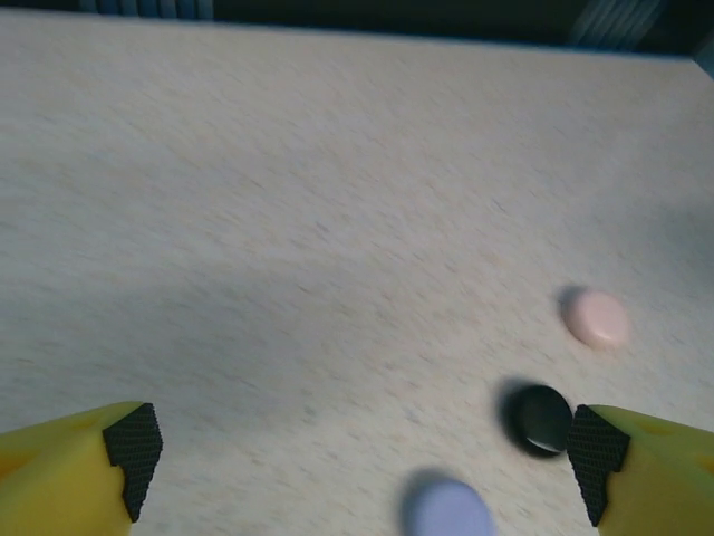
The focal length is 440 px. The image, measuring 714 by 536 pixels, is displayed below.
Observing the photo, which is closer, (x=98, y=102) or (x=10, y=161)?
(x=10, y=161)

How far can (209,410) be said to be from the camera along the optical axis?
25.3cm

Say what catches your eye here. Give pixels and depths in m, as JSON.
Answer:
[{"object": "black case", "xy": [539, 418], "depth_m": 0.277}, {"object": "lavender case", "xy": [449, 508], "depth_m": 0.239}, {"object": "pink case", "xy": [595, 317], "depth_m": 0.331}]

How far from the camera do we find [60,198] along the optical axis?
0.30 m

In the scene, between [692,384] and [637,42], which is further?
[637,42]

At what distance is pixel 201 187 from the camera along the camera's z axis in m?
0.34

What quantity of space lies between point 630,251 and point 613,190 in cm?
8.0

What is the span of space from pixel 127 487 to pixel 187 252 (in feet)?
0.78

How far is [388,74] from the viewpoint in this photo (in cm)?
47.3

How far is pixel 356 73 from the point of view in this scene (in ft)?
1.51

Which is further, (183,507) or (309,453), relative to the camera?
(309,453)

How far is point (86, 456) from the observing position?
0.232 ft

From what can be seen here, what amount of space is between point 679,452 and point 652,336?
348 millimetres

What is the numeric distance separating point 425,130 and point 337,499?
1.114 ft

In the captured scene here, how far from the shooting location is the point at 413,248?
351 millimetres

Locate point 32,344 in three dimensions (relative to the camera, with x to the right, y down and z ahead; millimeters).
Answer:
(-189, 45, 250)

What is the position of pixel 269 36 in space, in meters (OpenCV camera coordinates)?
(-0.093, -0.247, 0.461)

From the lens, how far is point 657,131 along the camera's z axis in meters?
0.54
